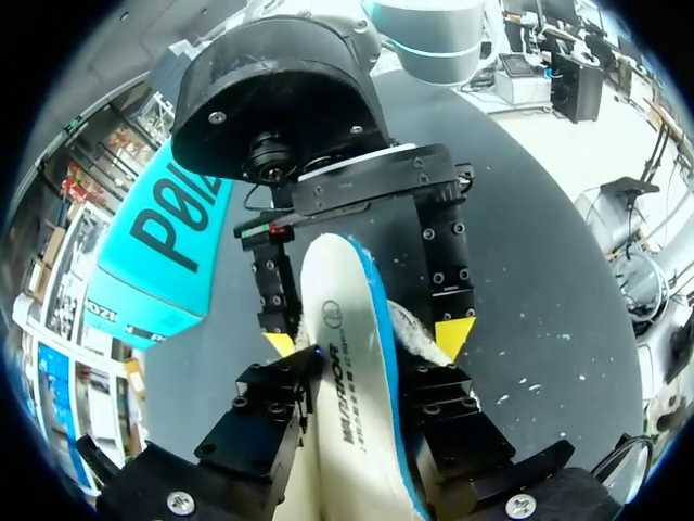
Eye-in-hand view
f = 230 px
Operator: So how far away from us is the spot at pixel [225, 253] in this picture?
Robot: 25.4 cm
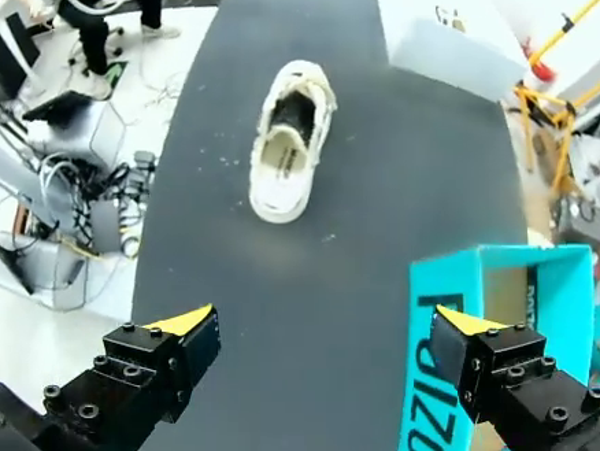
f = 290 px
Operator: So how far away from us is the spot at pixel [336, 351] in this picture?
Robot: 36.4 cm
